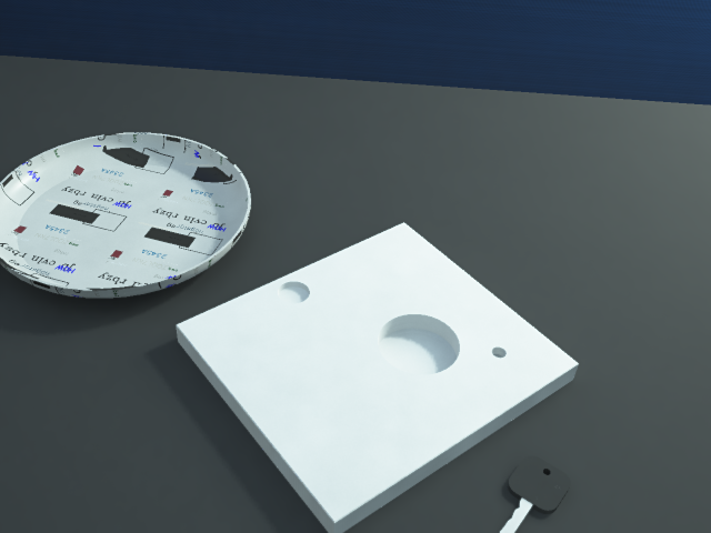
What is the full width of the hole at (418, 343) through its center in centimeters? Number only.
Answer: 4.8
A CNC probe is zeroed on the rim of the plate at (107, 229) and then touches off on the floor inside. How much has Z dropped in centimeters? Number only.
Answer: 1.7
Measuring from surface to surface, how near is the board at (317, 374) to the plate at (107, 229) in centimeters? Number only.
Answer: 2.9
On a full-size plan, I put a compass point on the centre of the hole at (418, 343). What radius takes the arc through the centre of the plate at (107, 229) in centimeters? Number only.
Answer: 22.5
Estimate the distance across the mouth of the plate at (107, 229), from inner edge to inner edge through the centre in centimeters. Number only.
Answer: 17.0
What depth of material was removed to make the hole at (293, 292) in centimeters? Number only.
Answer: 0.5
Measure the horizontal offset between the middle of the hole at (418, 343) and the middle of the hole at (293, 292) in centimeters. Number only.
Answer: 8.4
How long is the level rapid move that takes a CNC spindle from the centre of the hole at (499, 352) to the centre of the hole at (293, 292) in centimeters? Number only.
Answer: 12.9
